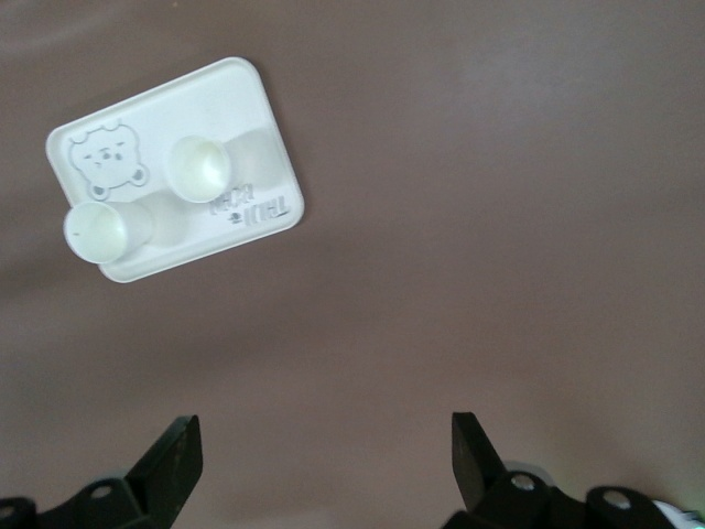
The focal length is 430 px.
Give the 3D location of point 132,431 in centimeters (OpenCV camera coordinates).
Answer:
(-35.3, 26.2, 67.1)

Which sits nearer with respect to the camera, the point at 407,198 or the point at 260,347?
the point at 407,198

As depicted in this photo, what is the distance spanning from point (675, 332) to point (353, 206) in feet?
1.49

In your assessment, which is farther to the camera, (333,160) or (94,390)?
(94,390)

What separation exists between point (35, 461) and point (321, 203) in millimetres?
652

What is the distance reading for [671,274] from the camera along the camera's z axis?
0.54m

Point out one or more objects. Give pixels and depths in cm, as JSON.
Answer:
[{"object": "tray", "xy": [259, 132], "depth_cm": 53.9}]

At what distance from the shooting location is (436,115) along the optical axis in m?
0.52

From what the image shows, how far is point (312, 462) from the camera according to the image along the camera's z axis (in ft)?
2.14

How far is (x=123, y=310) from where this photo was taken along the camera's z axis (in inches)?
24.45

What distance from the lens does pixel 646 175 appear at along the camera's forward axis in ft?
1.68

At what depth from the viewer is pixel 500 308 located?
1.865 feet

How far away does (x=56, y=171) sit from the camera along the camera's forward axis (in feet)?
1.90

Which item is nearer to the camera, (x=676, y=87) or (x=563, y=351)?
(x=676, y=87)

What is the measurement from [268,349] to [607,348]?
1.532 ft

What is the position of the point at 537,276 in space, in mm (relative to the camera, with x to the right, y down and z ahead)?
(237, 13, 554)

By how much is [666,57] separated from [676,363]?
1.257 ft

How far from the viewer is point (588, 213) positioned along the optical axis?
52.9 centimetres
